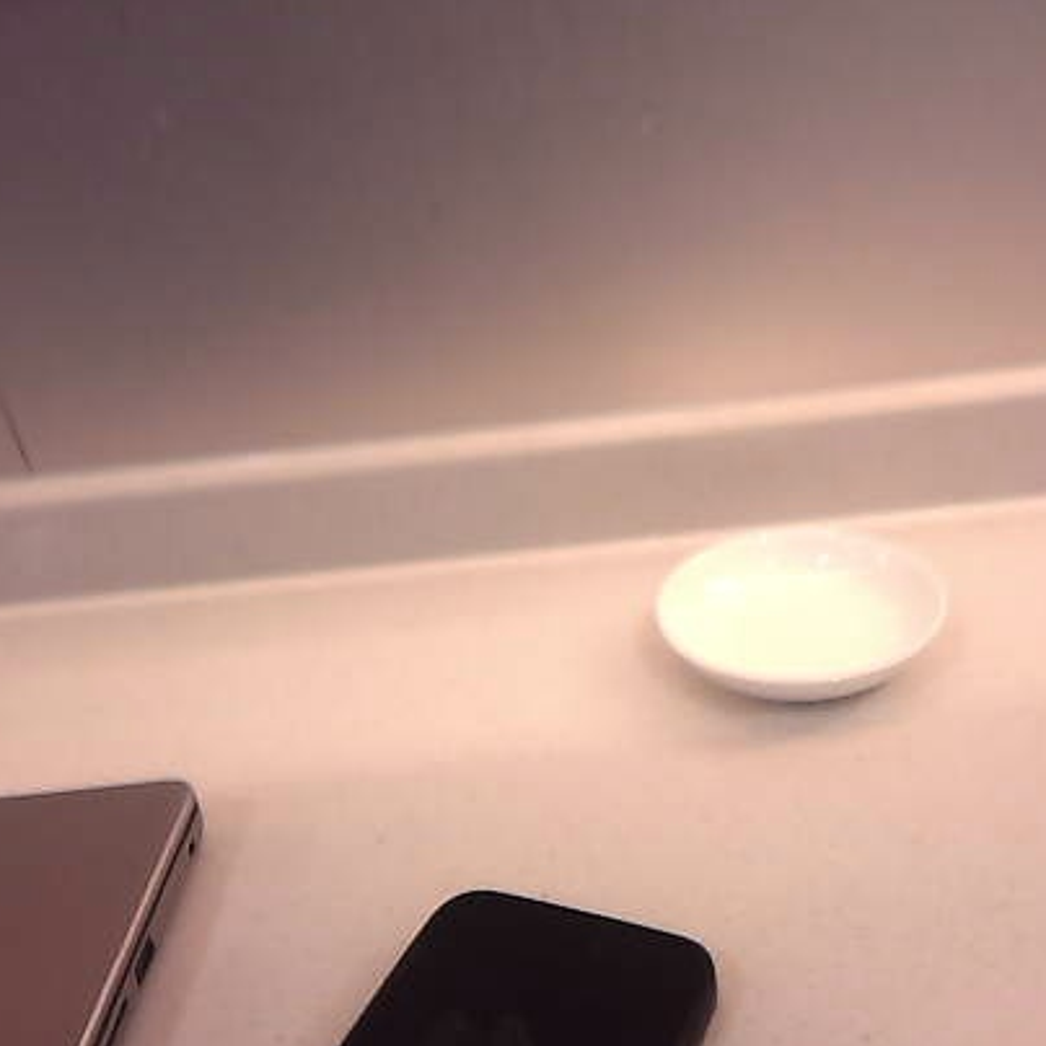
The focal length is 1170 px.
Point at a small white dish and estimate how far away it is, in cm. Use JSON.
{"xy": [806, 614], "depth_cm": 44.2}
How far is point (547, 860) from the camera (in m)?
0.35
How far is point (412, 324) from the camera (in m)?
0.48
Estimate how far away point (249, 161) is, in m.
0.44
